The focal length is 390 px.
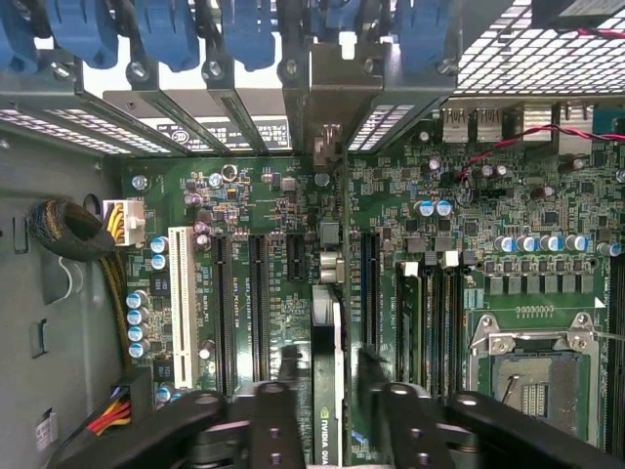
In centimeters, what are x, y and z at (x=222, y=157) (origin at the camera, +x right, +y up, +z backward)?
(-4.9, 4.5, -21.1)

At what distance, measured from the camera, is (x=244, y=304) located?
0.214 m

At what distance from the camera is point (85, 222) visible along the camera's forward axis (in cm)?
16.9

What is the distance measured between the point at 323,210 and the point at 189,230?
7.3 cm

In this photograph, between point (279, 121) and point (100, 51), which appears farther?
point (279, 121)

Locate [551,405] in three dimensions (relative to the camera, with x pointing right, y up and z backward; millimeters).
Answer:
(139, -97, -220)

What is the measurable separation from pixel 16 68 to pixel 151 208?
11.8 cm

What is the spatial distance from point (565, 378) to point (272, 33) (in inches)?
9.43

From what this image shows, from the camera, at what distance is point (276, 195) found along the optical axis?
21.2 centimetres

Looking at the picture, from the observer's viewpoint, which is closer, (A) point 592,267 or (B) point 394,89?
(B) point 394,89

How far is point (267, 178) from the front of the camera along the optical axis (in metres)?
0.212

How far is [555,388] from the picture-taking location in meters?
0.220

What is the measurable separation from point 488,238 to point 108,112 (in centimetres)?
19.4

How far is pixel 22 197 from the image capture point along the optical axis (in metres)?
0.146

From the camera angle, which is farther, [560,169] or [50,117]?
[560,169]

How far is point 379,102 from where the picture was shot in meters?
0.115

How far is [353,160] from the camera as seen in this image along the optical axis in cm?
21.2
